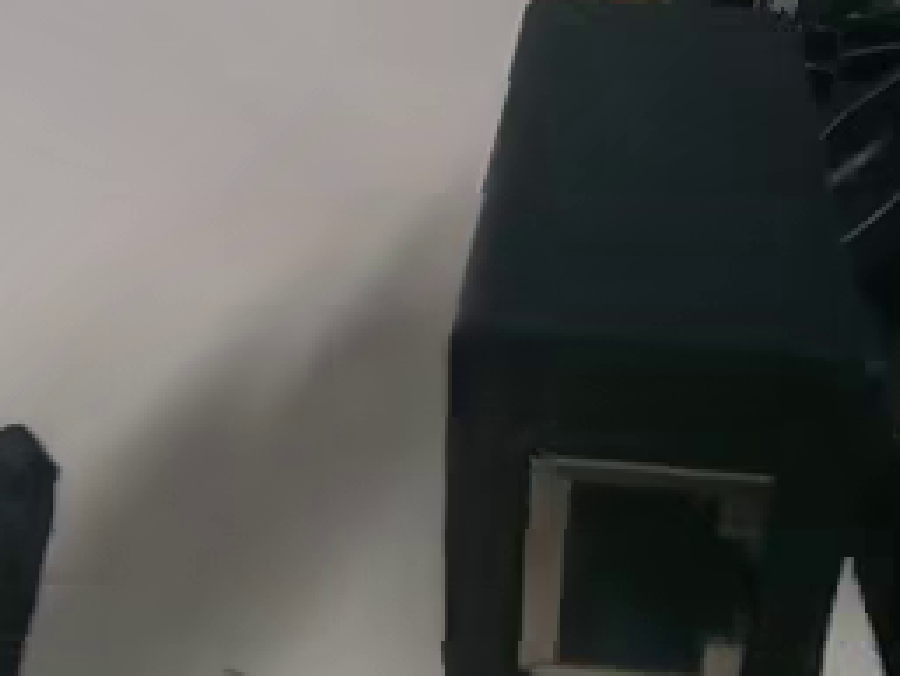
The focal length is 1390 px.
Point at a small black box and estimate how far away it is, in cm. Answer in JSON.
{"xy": [670, 422], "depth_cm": 8.0}
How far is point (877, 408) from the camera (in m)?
0.08
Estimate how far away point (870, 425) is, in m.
0.08
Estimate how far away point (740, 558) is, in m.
0.08
